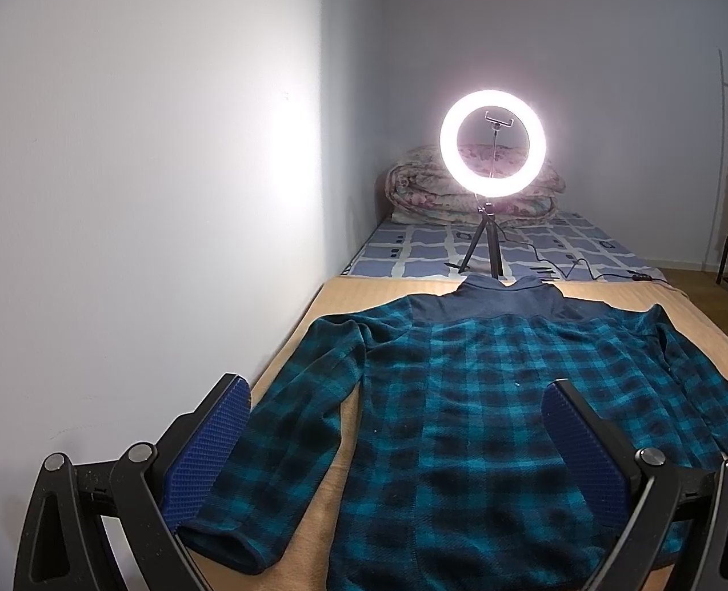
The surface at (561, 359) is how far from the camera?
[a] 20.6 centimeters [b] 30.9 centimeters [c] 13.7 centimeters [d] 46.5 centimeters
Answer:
d
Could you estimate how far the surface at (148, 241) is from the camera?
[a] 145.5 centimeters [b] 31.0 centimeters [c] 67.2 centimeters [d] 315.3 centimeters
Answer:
b
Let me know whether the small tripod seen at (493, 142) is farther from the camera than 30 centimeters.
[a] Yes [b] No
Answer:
a
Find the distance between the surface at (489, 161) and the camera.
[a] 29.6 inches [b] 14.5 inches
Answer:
a
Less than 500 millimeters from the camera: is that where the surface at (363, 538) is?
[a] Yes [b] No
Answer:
a
